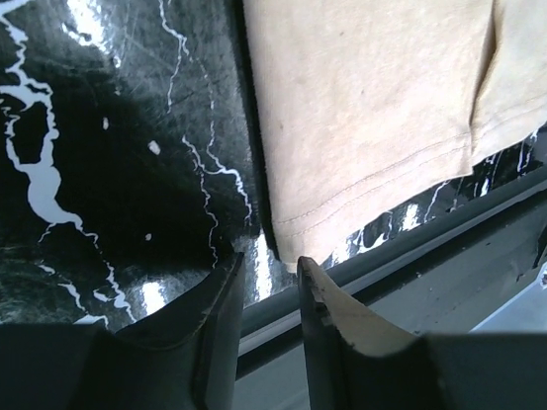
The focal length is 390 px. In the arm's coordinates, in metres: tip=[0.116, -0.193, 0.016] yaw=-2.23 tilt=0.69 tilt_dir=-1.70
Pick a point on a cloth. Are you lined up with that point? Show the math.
Cloth: pixel (396, 80)
Spot straight below the gripper: (256, 252)
Error right in the picture ~ 0.062 m
Error up in the picture ~ 0.062 m
Picture right, in the arm's axes = (cos(yaw), sin(yaw)) = (cos(-2.23), sin(-2.23)) = (-0.612, -0.790)
Picture up, in the arm's axes = (-sin(yaw), cos(yaw)) = (0.790, -0.612)
Move = error right * picture right + error up * picture up = 0.062 * (-0.612, -0.790) + 0.062 * (0.790, -0.612) = (0.011, -0.087) m
Goal = tip + move = (0.116, -0.193) + (0.011, -0.087) = (0.127, -0.280) m
Length of the move = sqrt(0.011**2 + (-0.087)**2) = 0.088 m
Lined up (within 0.02 m)? 0.088 >= 0.02, so no
